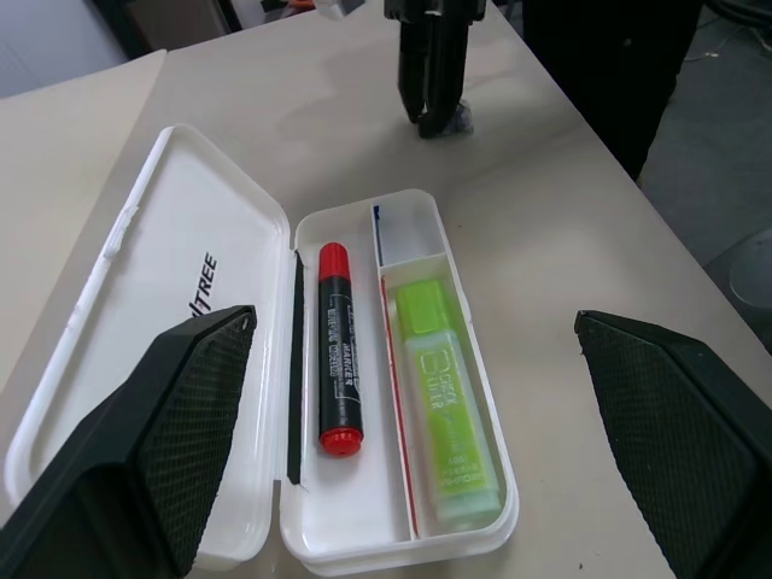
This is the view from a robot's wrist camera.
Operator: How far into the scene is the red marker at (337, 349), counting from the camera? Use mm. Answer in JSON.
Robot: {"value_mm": 224}
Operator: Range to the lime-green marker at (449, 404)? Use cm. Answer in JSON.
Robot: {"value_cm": 20.1}
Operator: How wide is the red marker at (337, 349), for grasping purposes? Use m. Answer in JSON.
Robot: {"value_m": 0.017}
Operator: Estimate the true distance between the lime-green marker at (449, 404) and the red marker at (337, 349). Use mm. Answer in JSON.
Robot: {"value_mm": 58}
